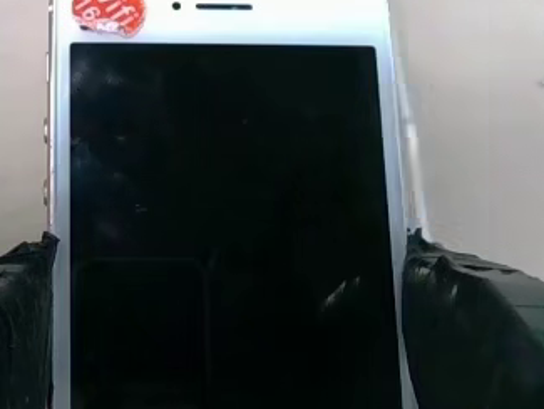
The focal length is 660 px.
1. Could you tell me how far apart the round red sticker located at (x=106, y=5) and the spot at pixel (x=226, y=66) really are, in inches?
That's roughly 0.9 in.
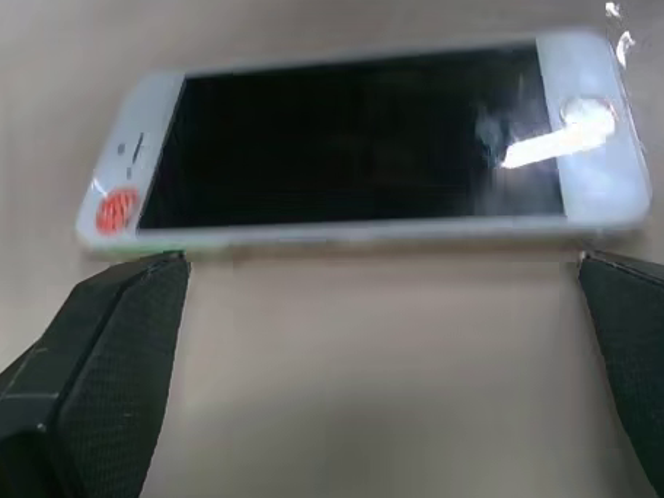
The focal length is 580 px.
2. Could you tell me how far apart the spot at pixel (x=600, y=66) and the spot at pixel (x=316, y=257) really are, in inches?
That's roughly 2.9 in.
